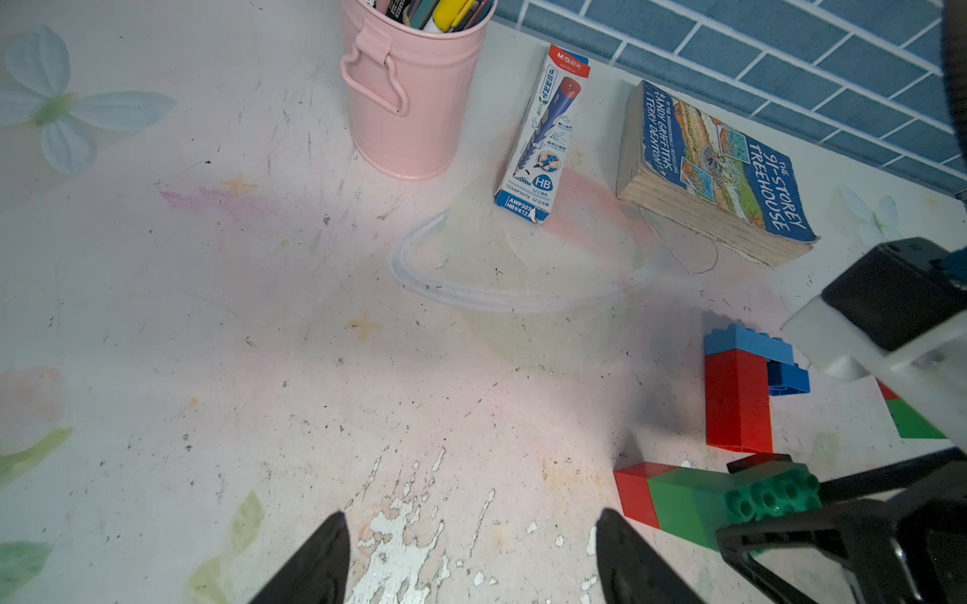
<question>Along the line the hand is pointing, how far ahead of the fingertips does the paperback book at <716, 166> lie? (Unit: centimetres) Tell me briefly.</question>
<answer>Looks like 31.8 centimetres.</answer>
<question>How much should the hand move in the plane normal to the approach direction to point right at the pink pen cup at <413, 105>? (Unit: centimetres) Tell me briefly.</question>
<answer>You'd move 4.0 centimetres left and 10.7 centimetres up.</answer>
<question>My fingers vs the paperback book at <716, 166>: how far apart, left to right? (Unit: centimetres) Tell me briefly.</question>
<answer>Looks like 25.3 centimetres right.</answer>
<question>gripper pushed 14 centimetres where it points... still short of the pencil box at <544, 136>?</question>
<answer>Yes</answer>
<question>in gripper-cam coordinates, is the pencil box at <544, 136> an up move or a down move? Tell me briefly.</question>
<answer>Up, in its own frame.</answer>
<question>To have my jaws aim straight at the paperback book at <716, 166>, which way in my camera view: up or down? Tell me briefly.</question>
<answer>Up.</answer>
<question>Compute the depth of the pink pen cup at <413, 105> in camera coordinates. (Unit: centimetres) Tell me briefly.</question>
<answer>Roughly 22.7 centimetres from the viewpoint.</answer>
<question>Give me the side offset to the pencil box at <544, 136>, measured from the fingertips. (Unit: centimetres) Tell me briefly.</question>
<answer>Close to 6.8 centimetres right.</answer>
